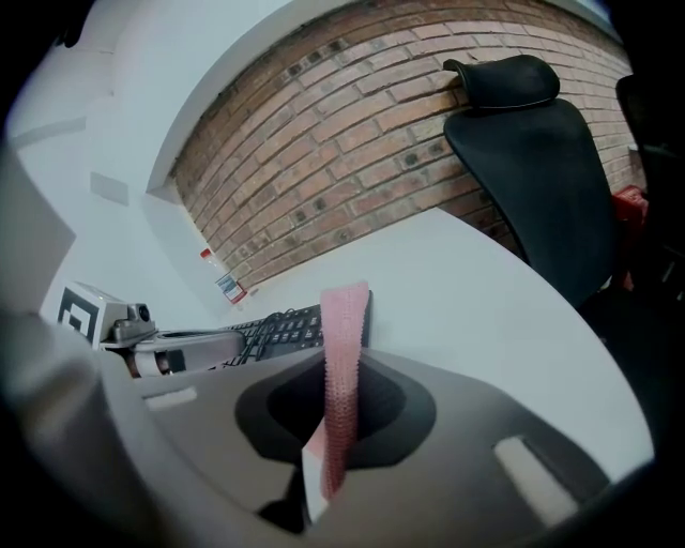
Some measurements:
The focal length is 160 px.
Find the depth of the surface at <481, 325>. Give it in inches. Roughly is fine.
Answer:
4
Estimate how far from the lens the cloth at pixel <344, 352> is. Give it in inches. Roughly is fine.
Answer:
3
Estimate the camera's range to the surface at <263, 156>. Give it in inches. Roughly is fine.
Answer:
17
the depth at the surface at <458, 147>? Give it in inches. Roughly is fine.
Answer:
9
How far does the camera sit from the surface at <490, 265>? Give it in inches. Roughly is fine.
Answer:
6
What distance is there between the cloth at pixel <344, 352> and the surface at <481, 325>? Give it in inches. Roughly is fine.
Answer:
5
